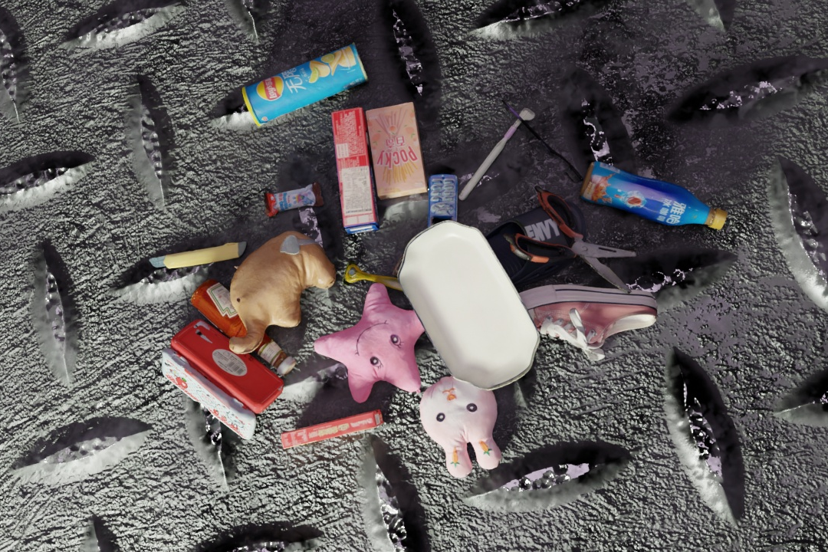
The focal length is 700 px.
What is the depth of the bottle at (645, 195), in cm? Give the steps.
Edges: (584, 179), (725, 222)
Physical size ≈ 23.3 cm
Size in pixels = √((725 - 584)² + (222 - 179)²) = 147 px
Depth = focal length × physical size / size in pixels = 700 × 23.3 / 147 = 111.0 cm
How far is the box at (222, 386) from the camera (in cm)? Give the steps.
Edges: (171, 338), (265, 409)
Physical size ≈ 19.7 cm
Size in pixels = √((265 - 171)² + (409 - 338)²) = 118 px
Depth = focal length × physical size / size in pixels = 700 × 19.7 / 118 = 116.9 cm
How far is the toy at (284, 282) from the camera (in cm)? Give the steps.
Edges: (229, 346), (324, 250)
Physical size ≈ 22.1 cm
Size in pixels = √((324 - 229)² + (346 - 250)²) = 135 px
Depth = focal length × physical size / size in pixels = 700 × 22.1 / 135 = 114.6 cm
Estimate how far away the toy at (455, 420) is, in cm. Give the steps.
Edges: (458, 379), (458, 478)
Physical size ≈ 15.5 cm
Size in pixels = 478 - 379 = 99 px
Depth = focal length × physical size / size in pixels = 700 × 15.5 / 99 = 109.6 cm
